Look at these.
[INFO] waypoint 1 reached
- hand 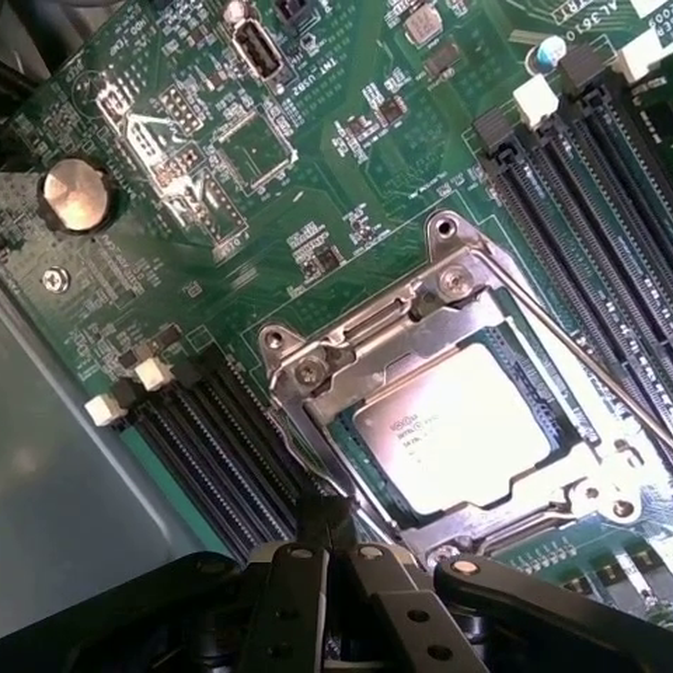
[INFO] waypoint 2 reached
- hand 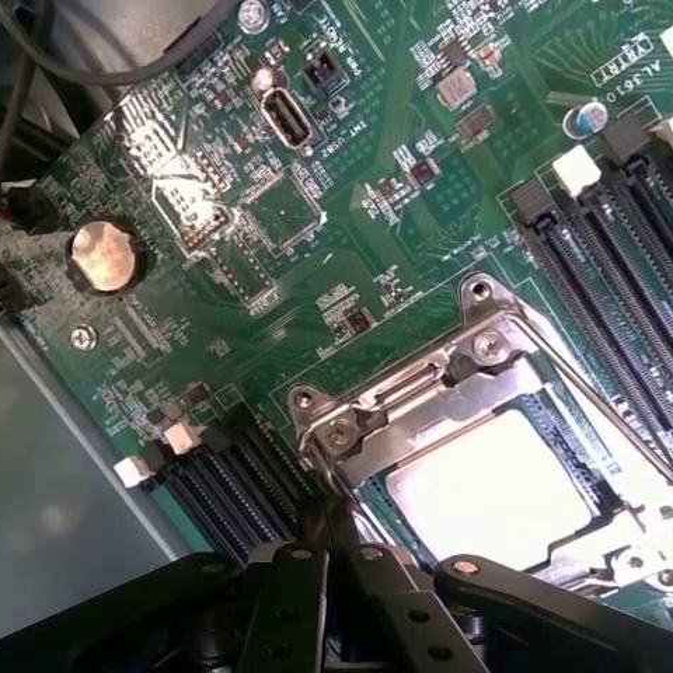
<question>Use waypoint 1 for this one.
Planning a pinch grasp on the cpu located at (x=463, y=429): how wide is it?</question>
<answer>Approximately 4 centimetres.</answer>
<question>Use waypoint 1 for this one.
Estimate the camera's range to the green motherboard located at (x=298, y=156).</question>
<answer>Approximately 15 centimetres.</answer>
